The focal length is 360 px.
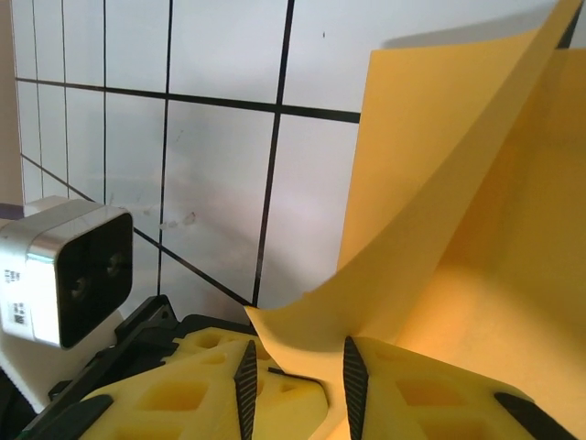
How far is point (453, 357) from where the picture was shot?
0.119m

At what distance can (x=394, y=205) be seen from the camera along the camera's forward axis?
128 millimetres

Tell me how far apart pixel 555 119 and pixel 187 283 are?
0.672 ft

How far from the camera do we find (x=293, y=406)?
13.2cm

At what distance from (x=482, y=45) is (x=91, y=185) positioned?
1.096 feet

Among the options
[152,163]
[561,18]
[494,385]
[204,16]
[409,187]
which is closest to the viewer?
[494,385]

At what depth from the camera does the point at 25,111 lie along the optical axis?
0.468 meters

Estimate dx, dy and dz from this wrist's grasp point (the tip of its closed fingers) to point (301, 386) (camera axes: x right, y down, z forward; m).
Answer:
(0.001, 0.027, 0.044)

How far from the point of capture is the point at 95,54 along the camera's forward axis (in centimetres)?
29.4

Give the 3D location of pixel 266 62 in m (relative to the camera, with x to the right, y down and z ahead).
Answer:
(-0.012, -0.073, 0.163)

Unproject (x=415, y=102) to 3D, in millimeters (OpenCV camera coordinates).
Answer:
(40, -40, 118)

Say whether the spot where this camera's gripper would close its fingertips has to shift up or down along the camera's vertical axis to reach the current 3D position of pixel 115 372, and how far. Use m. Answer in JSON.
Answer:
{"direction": "down", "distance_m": 0.025}

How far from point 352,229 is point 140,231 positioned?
0.189 m

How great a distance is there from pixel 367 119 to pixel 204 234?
0.122m

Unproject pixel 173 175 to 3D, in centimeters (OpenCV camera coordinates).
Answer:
(-7.6, -3.1, 22.9)

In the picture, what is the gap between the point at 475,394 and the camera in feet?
0.204

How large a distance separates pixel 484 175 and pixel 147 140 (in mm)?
216

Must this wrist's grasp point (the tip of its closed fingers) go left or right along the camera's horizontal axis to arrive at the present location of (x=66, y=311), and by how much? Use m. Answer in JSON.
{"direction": "left", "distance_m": 0.080}

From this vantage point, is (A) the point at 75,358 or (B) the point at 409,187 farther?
(A) the point at 75,358

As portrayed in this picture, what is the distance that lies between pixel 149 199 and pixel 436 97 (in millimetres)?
205

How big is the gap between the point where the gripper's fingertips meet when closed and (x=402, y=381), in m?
0.031

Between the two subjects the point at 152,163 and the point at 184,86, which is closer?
the point at 184,86

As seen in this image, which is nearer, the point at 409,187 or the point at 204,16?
the point at 409,187

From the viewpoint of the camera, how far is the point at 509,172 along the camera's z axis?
0.337ft

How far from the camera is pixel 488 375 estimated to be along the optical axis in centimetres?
11.2

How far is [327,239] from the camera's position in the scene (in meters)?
0.151

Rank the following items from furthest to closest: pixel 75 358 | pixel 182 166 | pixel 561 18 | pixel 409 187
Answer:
pixel 182 166, pixel 75 358, pixel 409 187, pixel 561 18
